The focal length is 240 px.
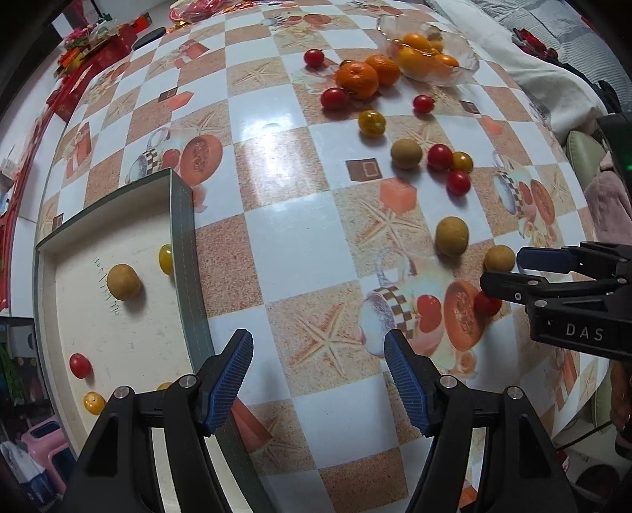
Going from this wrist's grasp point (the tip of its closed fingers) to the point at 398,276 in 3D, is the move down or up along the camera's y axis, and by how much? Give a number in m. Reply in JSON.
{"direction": "up", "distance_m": 0.030}

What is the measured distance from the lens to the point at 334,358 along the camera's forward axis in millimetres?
152

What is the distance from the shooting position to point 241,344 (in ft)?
0.309

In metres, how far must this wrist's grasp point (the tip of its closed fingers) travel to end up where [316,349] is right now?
0.028

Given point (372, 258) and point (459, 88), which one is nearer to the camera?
point (372, 258)

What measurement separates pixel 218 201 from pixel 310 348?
125 millimetres

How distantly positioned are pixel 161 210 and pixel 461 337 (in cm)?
25.3

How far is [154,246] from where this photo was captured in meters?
0.158

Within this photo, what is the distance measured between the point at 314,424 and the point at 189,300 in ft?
0.385

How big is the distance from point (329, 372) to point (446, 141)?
8.67 inches

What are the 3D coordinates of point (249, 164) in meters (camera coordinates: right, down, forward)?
(-0.054, -0.082, 0.172)

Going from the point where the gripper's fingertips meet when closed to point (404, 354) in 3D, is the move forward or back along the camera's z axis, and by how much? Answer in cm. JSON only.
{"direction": "back", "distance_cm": 4.1}

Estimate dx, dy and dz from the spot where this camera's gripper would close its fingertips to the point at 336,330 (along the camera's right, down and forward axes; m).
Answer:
(0.012, 0.005, 0.025)

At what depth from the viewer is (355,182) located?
172 millimetres

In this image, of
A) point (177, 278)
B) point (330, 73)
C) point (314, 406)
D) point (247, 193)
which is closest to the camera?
point (177, 278)

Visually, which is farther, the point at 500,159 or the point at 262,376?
the point at 500,159

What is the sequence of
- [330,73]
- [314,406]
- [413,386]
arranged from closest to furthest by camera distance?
1. [413,386]
2. [314,406]
3. [330,73]

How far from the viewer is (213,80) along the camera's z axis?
0.191 metres

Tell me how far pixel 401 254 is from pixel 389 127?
4.56 inches

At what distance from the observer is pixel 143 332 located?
14.6 cm

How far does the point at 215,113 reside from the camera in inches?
7.14

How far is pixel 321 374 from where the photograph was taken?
0.151 metres

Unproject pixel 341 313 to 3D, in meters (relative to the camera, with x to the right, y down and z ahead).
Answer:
(0.015, 0.029, 0.157)

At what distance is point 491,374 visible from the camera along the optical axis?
150 millimetres

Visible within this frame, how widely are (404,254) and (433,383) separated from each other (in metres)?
0.108

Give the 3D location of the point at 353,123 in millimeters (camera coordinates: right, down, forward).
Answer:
(30, -126, 182)

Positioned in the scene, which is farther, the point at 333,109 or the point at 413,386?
the point at 333,109
